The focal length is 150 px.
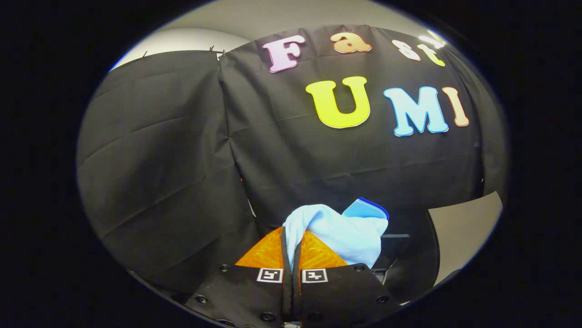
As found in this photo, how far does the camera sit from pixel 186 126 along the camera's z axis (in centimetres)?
51.3

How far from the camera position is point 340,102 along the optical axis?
2.121 ft

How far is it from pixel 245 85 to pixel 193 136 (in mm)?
417

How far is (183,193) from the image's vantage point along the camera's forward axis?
0.506 metres

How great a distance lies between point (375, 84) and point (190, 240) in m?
1.318

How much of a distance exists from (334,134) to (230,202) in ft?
2.192

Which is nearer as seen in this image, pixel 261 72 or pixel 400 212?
pixel 261 72

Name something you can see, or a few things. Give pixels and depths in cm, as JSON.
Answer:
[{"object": "black booth wall", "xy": [182, 159], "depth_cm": 50.5}]

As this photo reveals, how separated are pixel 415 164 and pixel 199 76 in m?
1.329

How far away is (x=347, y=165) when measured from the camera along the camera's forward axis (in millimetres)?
738

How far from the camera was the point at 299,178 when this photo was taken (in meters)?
0.786

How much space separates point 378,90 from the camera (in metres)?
0.566

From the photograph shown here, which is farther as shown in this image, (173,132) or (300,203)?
(300,203)

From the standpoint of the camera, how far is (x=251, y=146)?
0.740 metres

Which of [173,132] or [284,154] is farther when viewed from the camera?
[284,154]

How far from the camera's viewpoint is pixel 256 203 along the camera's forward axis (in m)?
0.821

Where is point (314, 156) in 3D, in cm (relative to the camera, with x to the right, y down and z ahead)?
(9.9, -5.6, 74.9)

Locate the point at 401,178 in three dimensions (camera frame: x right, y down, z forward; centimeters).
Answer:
(59.5, 7.9, 66.0)
